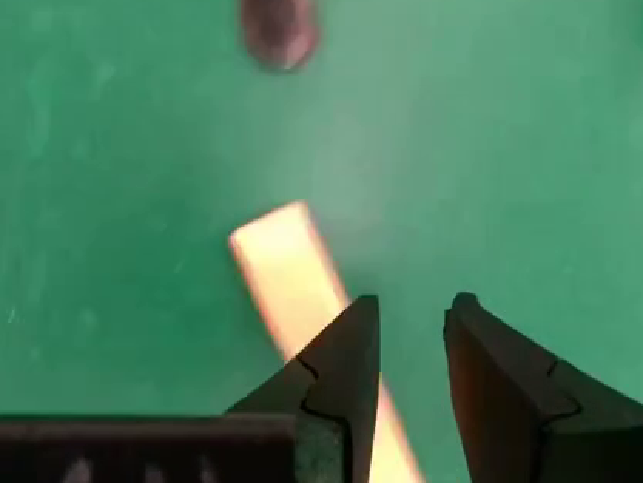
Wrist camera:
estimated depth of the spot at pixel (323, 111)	14 centimeters
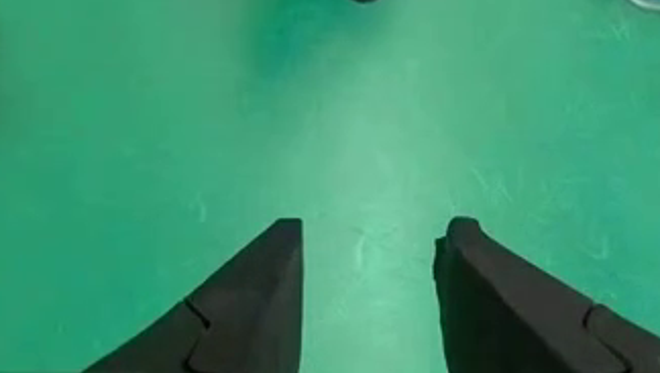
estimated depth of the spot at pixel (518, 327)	7 centimeters
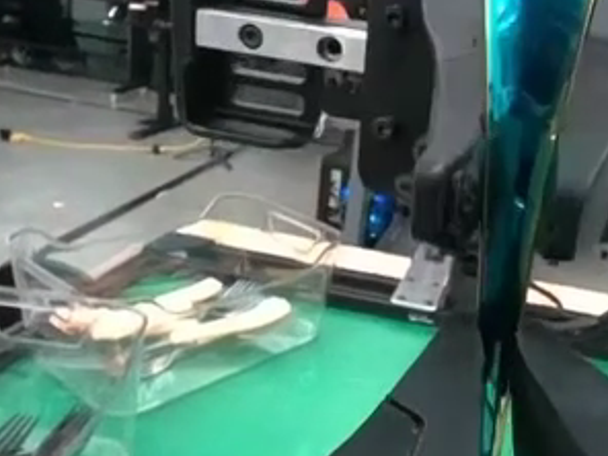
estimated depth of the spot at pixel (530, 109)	8 centimeters
